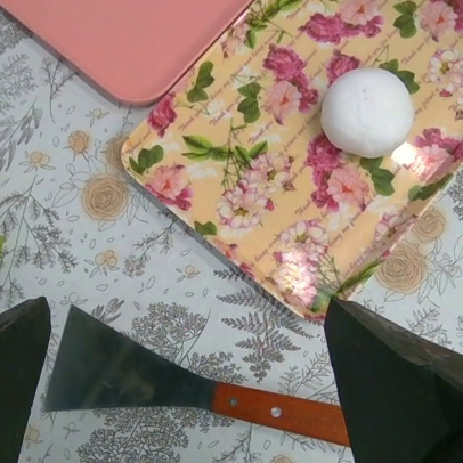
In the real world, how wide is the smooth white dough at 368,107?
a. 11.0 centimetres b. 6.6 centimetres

b.

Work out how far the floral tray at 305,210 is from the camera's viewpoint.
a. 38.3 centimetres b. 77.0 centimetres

a.

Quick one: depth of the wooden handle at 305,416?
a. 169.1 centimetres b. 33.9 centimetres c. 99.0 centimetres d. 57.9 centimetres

b.

